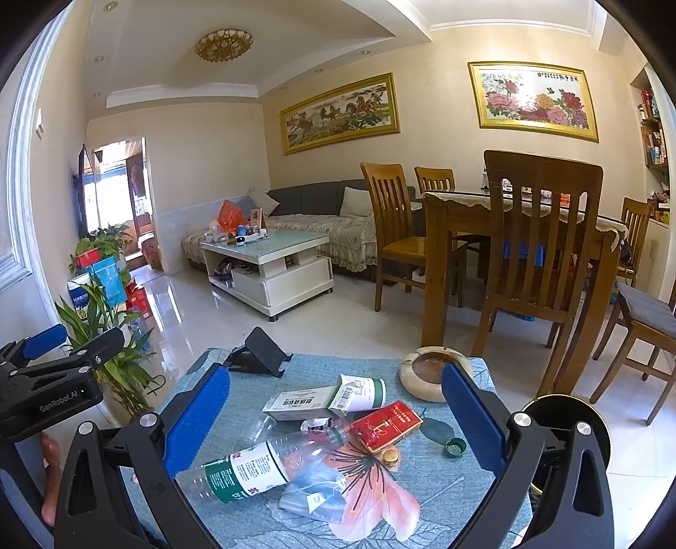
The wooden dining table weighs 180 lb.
does the black phone stand at x=260, y=353 sit closer to the lens than the empty plastic bottle at x=249, y=469 does
=> no
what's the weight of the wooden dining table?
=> 180 lb
Can you tell if the stone ashtray at x=431, y=372 is more than 0.2 m away from the camera?
=> yes
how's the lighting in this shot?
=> bright and clear
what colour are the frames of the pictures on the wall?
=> The picture frames are gold.
Could you tell me how far apart the stone ashtray at x=431, y=372 and the red cigarette pack at x=387, y=425 really are? Measure in meters. Tell me briefly.
=> Best guess: 0.154 m.
Distance of the white carton at x=296, y=406 from camera < 0.5 m?
=> yes
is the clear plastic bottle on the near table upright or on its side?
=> on its side
